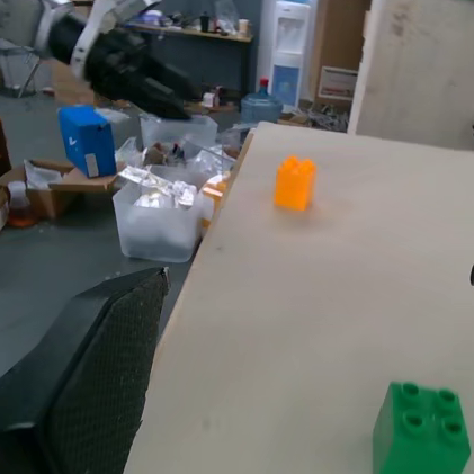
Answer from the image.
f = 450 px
Q1. Trading the positions of the orange cube located at (293, 188) and the green cube located at (420, 441), which of them, the orange cube located at (293, 188) or the green cube located at (420, 441), moves to the left?
A1. the green cube

Q2. To narrow the gap between the orange cube located at (293, 188) and the green cube located at (420, 441) by nudging only the green cube located at (420, 441), which side of the green cube located at (420, 441) do you touch, right or left, in the camera's view?
A2. right

Q3. If the orange cube located at (293, 188) and the green cube located at (420, 441) swapped places, would the orange cube located at (293, 188) look bigger to the camera afterward?
A3. yes

